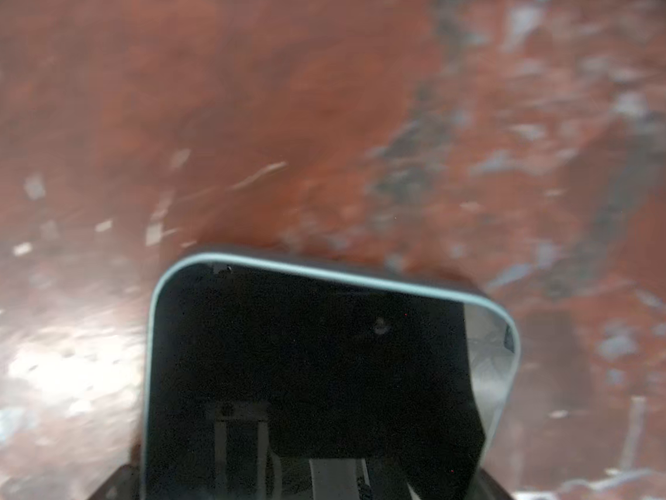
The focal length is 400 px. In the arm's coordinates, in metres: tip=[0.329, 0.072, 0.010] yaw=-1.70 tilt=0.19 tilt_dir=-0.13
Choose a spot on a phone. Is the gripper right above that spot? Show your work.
Phone: at (312, 391)
Spot straight below the gripper: (289, 484)
Error right in the picture ≈ 0.005 m
Error up in the picture ≈ 0.025 m
Picture right, in the arm's axes = (cos(yaw), sin(yaw)) = (cos(-1.70), sin(-1.70)) = (-0.129, -0.992)
Picture up, in the arm's axes = (-sin(yaw), cos(yaw)) = (0.992, -0.129)
Move = error right × picture right + error up × picture up = 0.005 × (-0.129, -0.992) + 0.025 × (0.992, -0.129) = (0.024, -0.008) m
Target = tip + move = (0.329, 0.072) + (0.024, -0.008) = (0.353, 0.064) m
Length of the move = √(0.024² + (-0.008)²) = 0.025 m
Lined up (within 0.02 m)? 0.025 ≥ 0.02, so no
